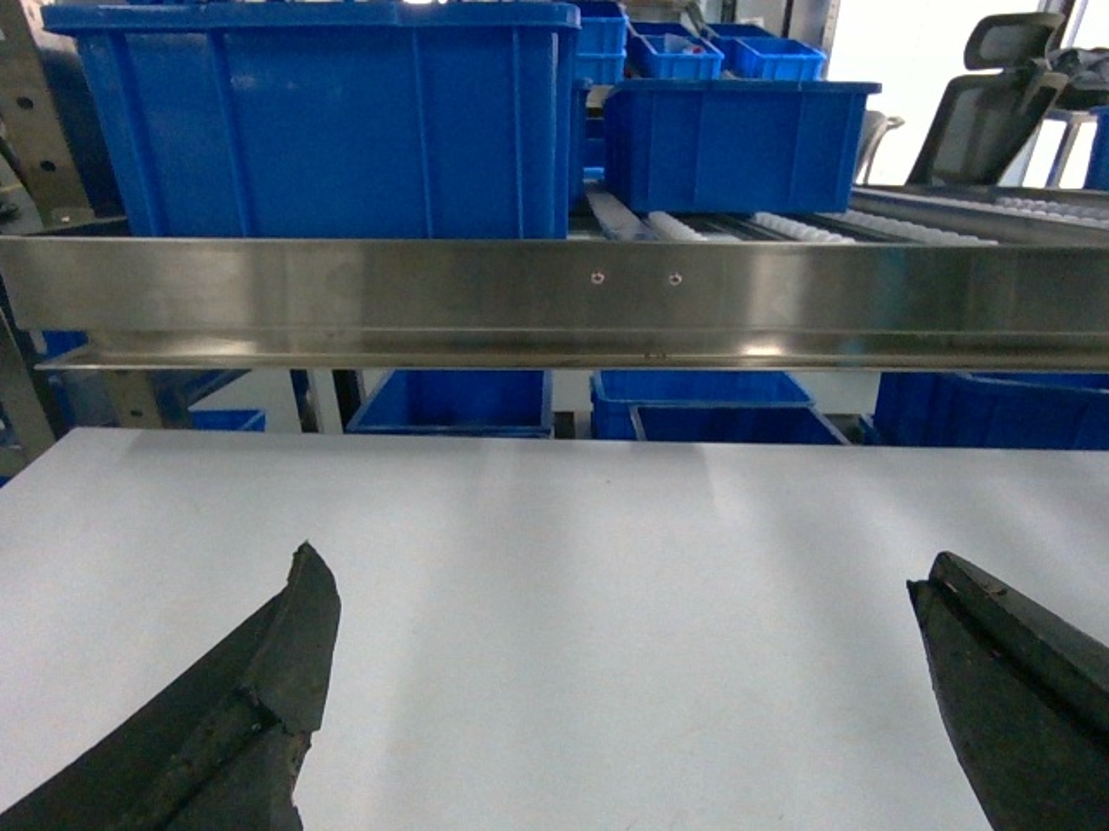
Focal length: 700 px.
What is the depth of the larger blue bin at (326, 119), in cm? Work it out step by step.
Physical size ≈ 31.9 cm
Opposite edges: (99, 119), (555, 119)
Size in pixels = 555 − 99 = 456 px
Depth = focal length × physical size / size in pixels = 700 × 31.9 / 456 = 49.0 cm
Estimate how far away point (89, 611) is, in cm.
44.2
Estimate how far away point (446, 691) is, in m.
0.39
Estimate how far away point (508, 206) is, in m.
0.50
